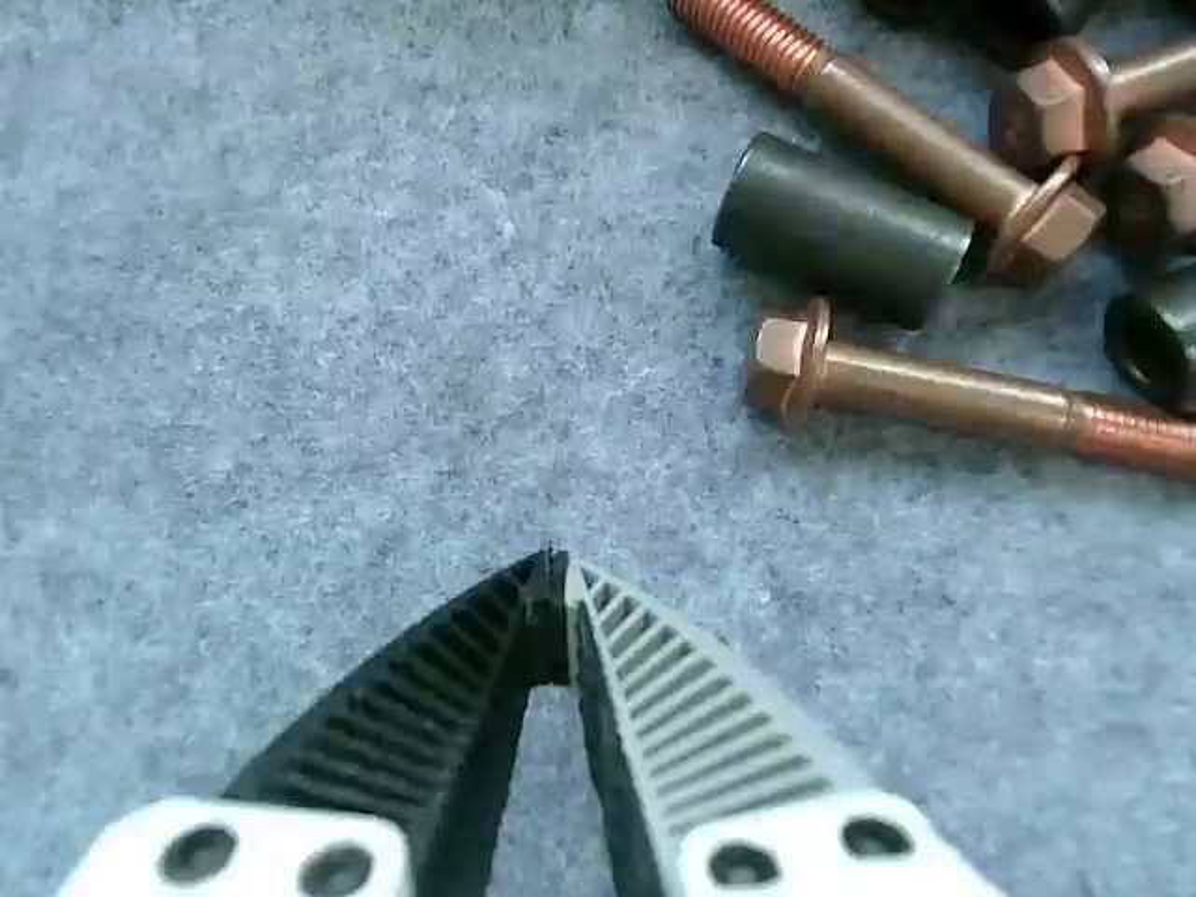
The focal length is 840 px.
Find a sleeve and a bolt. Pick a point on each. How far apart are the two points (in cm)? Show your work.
Sleeve: pixel (841, 228), depth ~ 14.0 cm
Bolt: pixel (935, 393), depth ~ 14.1 cm
Gap across the image ~ 3.1 cm
Depth gap = 14.1 - 14.0 = 0.1 cm
Distance = sqrt(gap across the image**2 + depth gap**2) = sqrt(3.1**2 + 0.1**2) = 3.1 cm
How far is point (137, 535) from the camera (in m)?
0.162
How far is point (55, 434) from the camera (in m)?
0.165
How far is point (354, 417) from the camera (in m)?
0.158
